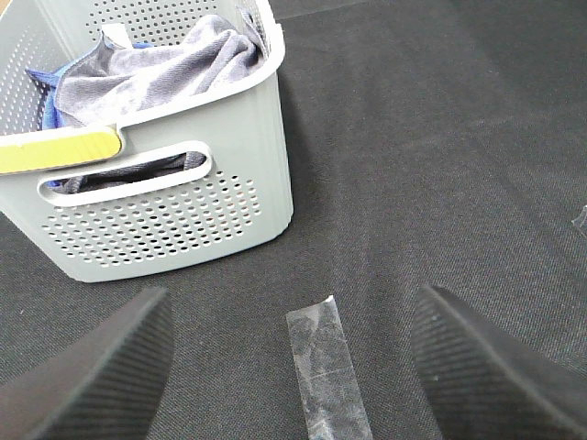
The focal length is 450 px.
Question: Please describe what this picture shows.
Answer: The picture shows a pale grey perforated plastic basket holding grey and blue cloths on a dark fabric surface, with a strip of shiny tape in the foreground and two blurred dark gripper fingers at the lower edge.

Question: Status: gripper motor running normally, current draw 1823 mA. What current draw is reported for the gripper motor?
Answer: 1823 mA

Question: Tell me: the pale grey perforated plastic basket located at (166, 221) or the point located at (50, 116), which is nearer the camera?
Answer: the pale grey perforated plastic basket

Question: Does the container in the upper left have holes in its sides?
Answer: Yes, it does.

Question: Which object lies further away from the lens, point (466, 346) or the point located at (156, 72)?
Answer: the point located at (156, 72)

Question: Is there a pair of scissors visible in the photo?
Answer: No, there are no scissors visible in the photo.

